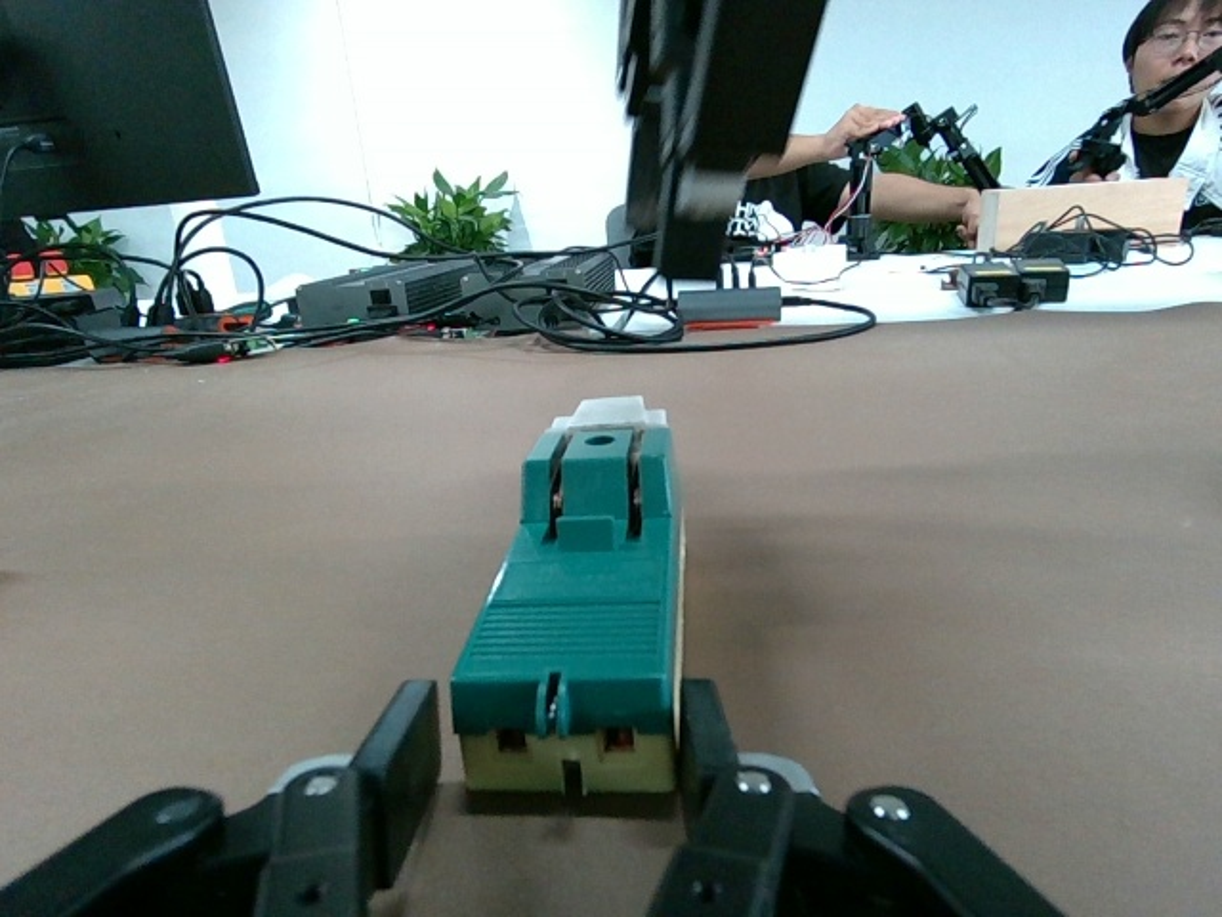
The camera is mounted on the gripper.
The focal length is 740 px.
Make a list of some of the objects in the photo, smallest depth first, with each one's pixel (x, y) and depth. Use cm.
1. black computer monitor: [709, 88], 17.5 cm
2. gray power supply box: [390, 291], 73.0 cm
3. black computer monitor: [134, 100], 76.6 cm
4. gray power supply box: [594, 272], 77.2 cm
5. black power adapter: [1074, 245], 95.9 cm

